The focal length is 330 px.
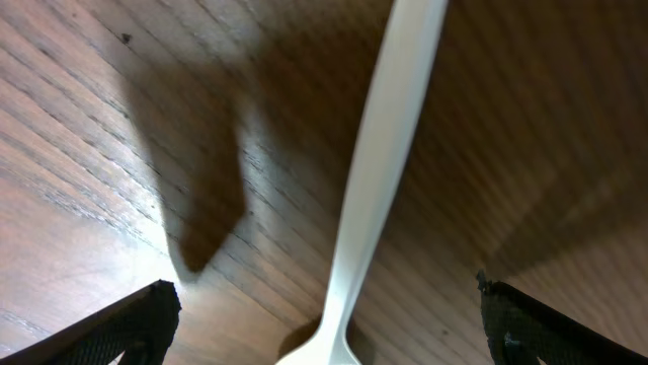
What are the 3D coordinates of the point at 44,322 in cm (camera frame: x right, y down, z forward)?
(-9.9, 4.9, 11.4)

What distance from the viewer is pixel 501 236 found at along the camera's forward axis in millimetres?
93

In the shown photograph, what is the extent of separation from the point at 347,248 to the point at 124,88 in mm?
67

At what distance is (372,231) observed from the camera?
0.09 metres

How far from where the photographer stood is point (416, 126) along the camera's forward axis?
76mm

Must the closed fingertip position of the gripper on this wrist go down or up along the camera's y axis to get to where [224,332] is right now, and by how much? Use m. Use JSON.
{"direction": "down", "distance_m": 0.019}

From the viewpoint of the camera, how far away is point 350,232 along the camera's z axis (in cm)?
8.9

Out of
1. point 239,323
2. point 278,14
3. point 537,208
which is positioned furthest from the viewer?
point 239,323

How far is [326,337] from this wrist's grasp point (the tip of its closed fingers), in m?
0.02

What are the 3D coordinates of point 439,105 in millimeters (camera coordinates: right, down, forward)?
(25, -17, 73)

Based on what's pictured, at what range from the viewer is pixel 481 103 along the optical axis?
0.07 meters

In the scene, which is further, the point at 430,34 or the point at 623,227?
the point at 623,227

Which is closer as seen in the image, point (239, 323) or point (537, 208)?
point (537, 208)

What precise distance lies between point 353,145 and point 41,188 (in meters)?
0.08

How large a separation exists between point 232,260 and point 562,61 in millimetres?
96

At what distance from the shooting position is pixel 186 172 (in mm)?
82

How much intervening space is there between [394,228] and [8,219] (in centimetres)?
10.7

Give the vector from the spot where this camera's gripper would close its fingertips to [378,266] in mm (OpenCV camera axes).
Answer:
(16, -9, 4)

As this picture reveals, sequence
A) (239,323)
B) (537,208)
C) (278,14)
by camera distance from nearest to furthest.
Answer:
(278,14)
(537,208)
(239,323)

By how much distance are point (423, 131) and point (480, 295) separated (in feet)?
0.21

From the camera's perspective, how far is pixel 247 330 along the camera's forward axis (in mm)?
116

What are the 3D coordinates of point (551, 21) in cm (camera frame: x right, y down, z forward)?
(4.4, -3.2, 6.4)

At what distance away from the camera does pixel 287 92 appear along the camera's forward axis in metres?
0.07

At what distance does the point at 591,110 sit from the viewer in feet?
0.24

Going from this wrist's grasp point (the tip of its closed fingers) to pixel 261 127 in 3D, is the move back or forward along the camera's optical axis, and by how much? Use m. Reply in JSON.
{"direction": "back", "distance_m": 0.019}

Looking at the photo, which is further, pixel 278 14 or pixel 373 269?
pixel 373 269

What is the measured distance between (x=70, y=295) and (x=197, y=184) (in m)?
0.07
